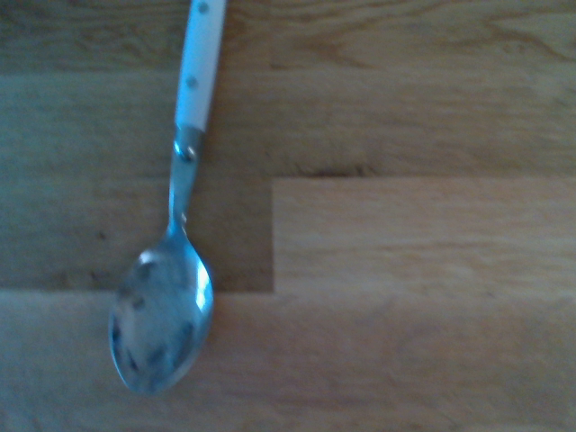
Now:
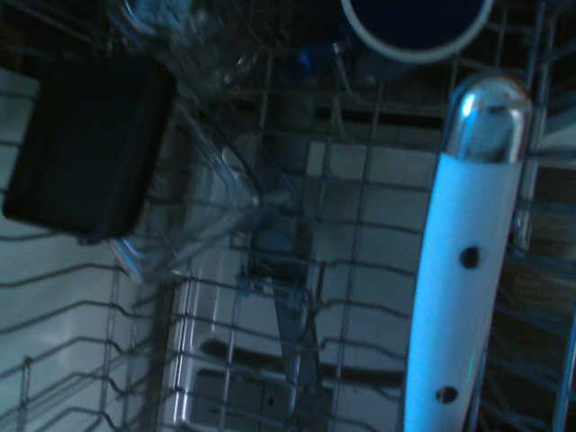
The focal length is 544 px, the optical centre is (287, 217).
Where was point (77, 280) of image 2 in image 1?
out of view
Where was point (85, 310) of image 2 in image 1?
out of view
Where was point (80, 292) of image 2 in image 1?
out of view
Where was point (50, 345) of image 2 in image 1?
out of view
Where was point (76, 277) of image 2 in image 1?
out of view
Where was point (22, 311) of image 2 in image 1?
out of view
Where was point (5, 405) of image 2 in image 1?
out of view
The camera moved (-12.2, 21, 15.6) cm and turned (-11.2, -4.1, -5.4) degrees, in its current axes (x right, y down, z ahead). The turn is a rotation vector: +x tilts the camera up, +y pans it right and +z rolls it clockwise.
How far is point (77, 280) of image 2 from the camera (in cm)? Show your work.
In image 1: out of view, so can't triangulate
Depth: about 47.9 cm
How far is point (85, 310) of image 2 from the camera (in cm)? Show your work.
In image 1: out of view, so can't triangulate
Depth: about 49.6 cm
